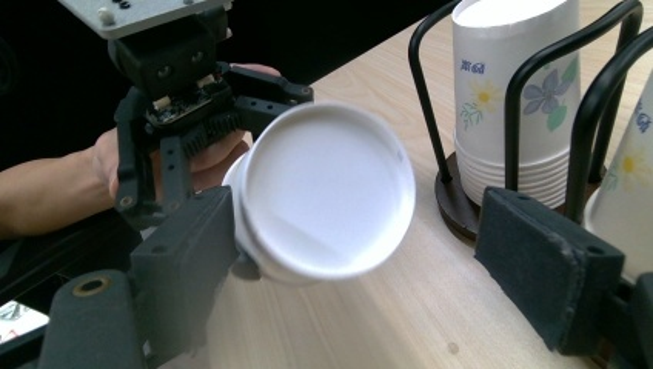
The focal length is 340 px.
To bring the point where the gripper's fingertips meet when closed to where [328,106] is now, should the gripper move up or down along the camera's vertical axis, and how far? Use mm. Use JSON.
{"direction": "up", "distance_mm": 30}

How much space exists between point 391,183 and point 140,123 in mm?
148

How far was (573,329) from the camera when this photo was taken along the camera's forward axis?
65 millimetres

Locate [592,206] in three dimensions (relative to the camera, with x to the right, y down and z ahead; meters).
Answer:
(0.113, 0.010, 0.141)

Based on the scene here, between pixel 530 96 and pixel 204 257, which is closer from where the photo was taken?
pixel 204 257

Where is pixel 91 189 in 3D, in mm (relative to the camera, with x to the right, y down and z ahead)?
(-230, 6, 327)

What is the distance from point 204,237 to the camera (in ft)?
0.240

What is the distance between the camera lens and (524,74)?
5.40 inches

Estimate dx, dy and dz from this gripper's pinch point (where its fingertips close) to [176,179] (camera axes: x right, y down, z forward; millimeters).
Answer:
(-80, -9, 46)

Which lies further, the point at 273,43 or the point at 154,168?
the point at 273,43

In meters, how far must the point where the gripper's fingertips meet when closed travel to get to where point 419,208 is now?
0.168

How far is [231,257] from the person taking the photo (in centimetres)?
9.5

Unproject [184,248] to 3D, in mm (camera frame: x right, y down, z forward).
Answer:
(-28, 13, 66)

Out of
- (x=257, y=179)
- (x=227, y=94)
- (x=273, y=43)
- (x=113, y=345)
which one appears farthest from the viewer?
(x=273, y=43)

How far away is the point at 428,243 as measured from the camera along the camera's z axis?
0.240 m

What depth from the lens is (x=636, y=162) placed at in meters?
0.107

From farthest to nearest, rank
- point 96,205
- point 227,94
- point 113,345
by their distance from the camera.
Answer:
point 96,205, point 227,94, point 113,345

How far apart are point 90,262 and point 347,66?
1.388ft

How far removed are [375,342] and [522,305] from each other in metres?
0.149

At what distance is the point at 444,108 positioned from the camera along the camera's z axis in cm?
34.2

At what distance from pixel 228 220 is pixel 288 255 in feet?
0.063

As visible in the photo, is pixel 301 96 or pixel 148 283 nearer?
pixel 148 283

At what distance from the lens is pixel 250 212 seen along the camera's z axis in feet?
0.304

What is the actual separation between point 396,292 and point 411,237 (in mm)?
45

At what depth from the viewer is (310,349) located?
22.0 cm

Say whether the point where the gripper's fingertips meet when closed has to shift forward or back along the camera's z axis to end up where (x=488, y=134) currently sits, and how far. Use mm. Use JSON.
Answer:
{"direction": "forward", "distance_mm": 72}

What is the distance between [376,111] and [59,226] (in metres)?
0.377
